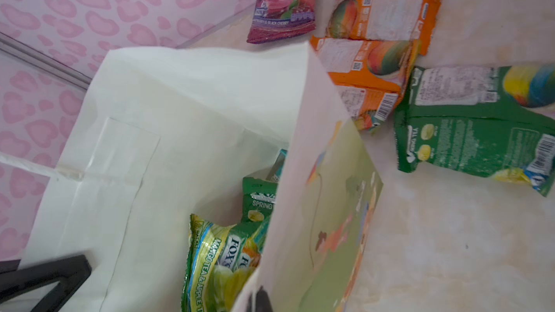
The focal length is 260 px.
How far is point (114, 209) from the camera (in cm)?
18.0
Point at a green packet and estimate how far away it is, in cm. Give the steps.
Location: (481, 120)
Endpoints: (478, 175), (497, 67)
Apparent size = √((497 − 478)² + (175 − 67)²) = 110 px
Physical size ≈ 11.9 cm
Depth = focal length × physical size / apparent size = 260 × 11.9 / 110 = 28.1 cm
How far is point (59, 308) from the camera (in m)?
0.153
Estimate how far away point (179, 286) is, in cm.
23.3
